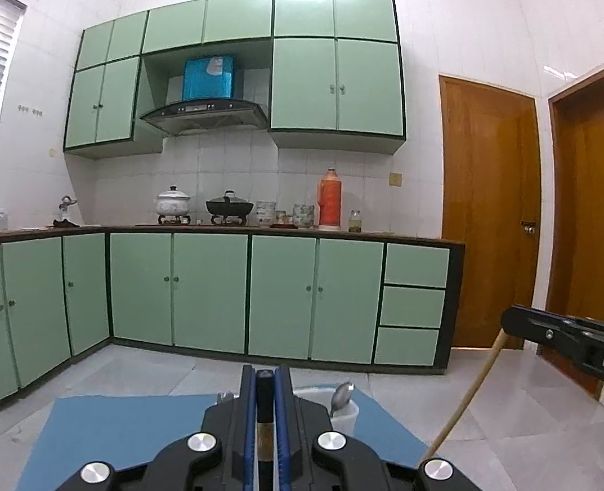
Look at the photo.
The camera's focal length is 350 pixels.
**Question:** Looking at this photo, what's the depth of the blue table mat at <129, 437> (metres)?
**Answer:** 0.4 metres

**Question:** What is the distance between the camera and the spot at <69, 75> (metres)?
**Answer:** 2.0 metres

